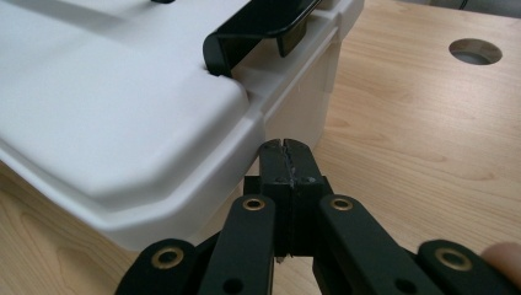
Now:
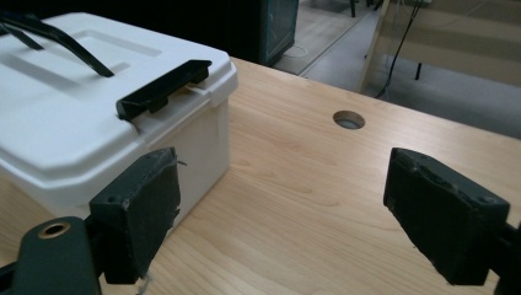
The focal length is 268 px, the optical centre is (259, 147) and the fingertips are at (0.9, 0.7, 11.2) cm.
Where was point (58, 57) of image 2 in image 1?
out of view
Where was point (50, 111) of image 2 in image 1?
[88, 71]
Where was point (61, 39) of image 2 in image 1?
out of view
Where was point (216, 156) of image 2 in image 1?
[317, 119]
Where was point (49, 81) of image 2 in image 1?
[75, 19]
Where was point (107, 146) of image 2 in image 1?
[205, 133]
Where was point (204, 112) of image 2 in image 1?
[324, 52]
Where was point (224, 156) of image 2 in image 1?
[323, 117]
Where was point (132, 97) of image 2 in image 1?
[241, 25]
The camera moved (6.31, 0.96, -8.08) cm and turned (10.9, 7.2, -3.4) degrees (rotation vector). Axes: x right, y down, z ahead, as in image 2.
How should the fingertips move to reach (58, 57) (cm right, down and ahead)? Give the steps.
In image 1: out of view, so can't triangulate
Depth: about 22.9 cm
Right of the camera: about -17.4 cm
Down from the camera: about -7.8 cm
From the fingertips = (right, down, depth) - fingertips = (-17.4, -7.8, 22.9) - (0.9, 0.7, 11.2) = (-18.3, -8.5, 11.7) cm
Is that point where the fingertips would close? no
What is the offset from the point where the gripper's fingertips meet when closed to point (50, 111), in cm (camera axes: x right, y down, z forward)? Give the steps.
In image 1: (88, 71)
Lens distortion: small
With the camera's turn undone = (88, 71) rotated by (-10.9, -7.2, 3.4) degrees = (48, 108)
Parallax in y = 108 - 111 = -3 px, too small to triangulate
Depth: about 17.0 cm
Right of the camera = (x - centre x) * depth / focal length = (50 - 259) * 17.0 / 268 = -13.3 cm
Down from the camera = (y - centre y) * depth / focal length = (111 - 147) * 17.0 / 268 = -2.3 cm
From the fingertips = (right, down, depth) - fingertips = (-13.3, -2.3, 17.0) - (0.9, 0.7, 11.2) = (-14.2, -3.0, 5.8) cm
Is that point where the fingertips would close? no
